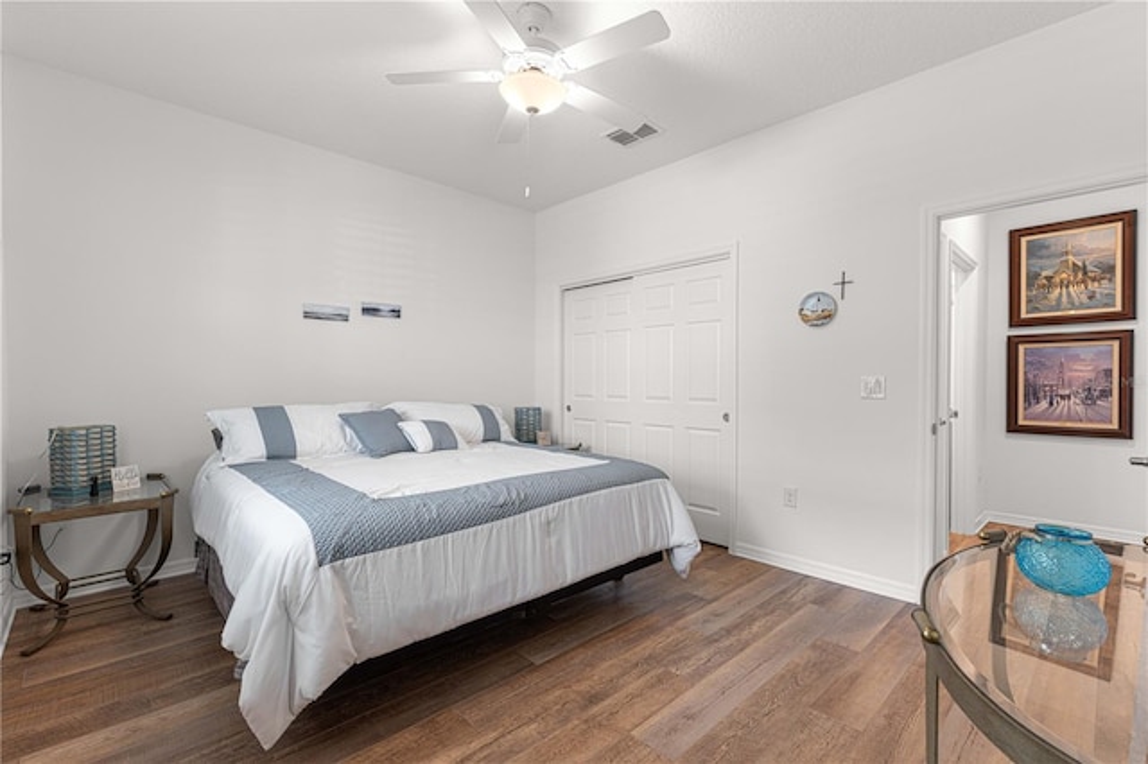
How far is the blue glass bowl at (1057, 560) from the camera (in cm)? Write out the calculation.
Endpoints: (1015, 562), (1110, 563)
Actual size ≈ 21.6 cm
Size in pixels = √((1110 − 1015)² + (563 − 562)²) = 95 px
Focal length ≈ 530 px
Distance from the camera = focal length × actual size ÷ size in pixels = 530 × 21.6 ÷ 95 = 120.5 cm
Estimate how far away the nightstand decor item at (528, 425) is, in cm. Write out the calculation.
Endpoints: (528, 406), (528, 443)
Actual size ≈ 32.5 cm
Size in pixels = 443 − 406 = 37 px
Distance from the camera = focal length × actual size ÷ size in pixels = 530 × 32.5 ÷ 37 = 465.5 cm
